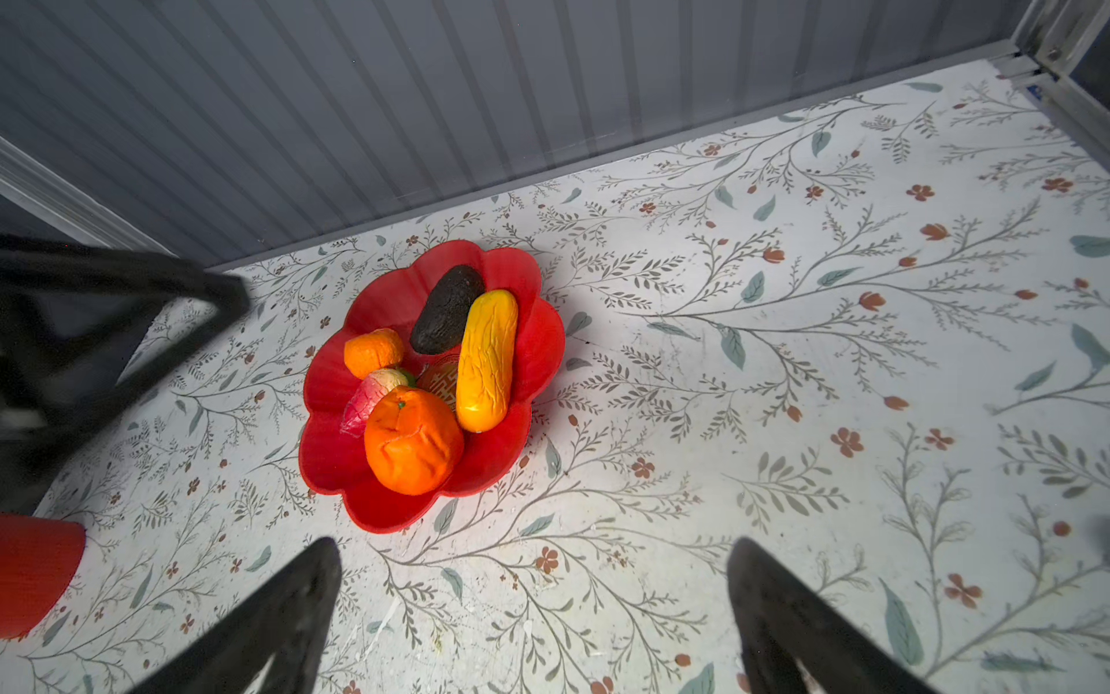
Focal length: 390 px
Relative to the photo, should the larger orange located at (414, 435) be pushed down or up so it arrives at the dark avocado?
up
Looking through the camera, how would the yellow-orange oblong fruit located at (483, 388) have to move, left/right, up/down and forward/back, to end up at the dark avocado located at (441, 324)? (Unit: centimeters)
4.6 left; 5.0 up; 5.1 forward
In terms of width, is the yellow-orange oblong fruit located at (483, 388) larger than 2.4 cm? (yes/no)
Yes
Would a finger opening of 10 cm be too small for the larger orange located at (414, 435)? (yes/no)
No
